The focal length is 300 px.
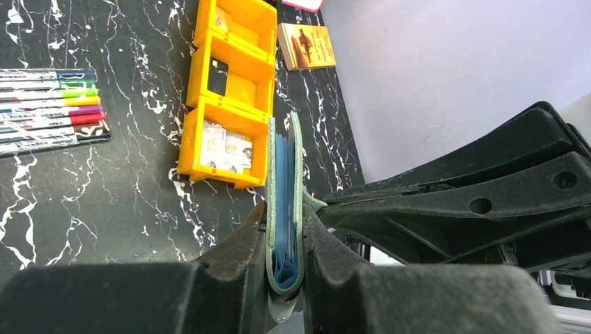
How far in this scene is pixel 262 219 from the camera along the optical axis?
4.51 inches

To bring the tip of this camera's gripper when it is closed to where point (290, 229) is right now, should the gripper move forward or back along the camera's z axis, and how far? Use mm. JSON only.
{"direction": "back", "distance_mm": 42}

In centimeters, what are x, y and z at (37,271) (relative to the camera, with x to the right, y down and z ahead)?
(-2.8, 1.1, 3.3)

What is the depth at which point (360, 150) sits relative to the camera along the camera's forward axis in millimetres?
879

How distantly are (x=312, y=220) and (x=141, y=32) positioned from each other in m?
0.52

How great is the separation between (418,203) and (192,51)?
1.720 ft

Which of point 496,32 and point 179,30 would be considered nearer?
point 179,30

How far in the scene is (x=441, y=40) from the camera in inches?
26.74

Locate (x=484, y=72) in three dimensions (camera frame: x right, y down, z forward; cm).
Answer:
(41.4, -20.7, 63.4)

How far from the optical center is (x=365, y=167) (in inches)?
34.52

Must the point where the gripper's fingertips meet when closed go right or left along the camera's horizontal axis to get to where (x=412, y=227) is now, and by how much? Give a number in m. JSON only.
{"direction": "right", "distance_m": 0.069}

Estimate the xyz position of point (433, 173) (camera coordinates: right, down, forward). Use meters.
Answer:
(0.075, 0.002, 0.157)

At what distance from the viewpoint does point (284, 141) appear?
0.413 feet

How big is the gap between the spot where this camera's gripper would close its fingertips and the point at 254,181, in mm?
366

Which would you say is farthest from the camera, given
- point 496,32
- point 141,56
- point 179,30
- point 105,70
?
point 496,32

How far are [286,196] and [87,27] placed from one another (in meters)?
0.49

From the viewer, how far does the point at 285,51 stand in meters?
0.71

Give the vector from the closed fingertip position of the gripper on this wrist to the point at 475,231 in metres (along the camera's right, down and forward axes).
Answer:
(0.100, 0.015, 0.008)

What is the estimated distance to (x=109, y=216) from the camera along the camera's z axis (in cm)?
42.0

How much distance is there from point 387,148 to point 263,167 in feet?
1.33

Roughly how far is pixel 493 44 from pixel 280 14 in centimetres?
47.2

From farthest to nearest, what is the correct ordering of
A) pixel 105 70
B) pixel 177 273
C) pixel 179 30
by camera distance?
pixel 179 30 > pixel 105 70 > pixel 177 273

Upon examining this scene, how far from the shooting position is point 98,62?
17.34 inches

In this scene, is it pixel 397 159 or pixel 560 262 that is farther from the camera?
pixel 397 159

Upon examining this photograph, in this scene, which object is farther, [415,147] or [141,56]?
[415,147]

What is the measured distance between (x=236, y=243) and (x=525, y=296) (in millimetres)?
71

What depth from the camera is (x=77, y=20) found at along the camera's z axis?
0.43 meters
